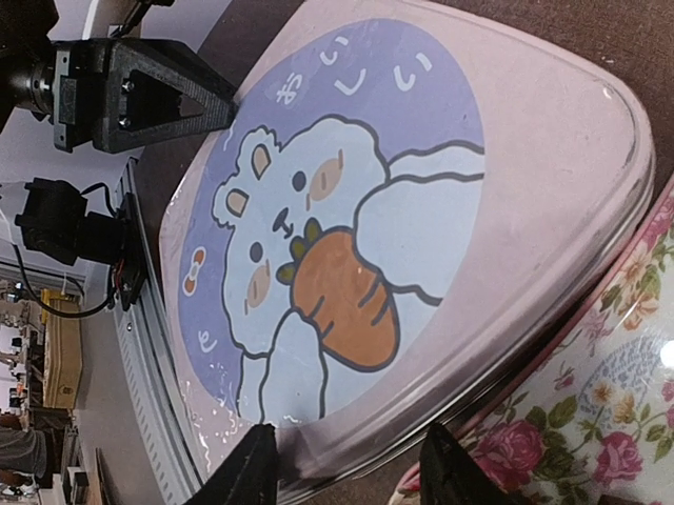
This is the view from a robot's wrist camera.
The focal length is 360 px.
In which direction, right or left, would the pink floral tray at (583, 431) travel across the frame if it were brought toward the middle? Left.
If this photo were cut into a left photo and a right photo, which one, left or right, would the pink floral tray at (583, 431) mostly fit into? Right.
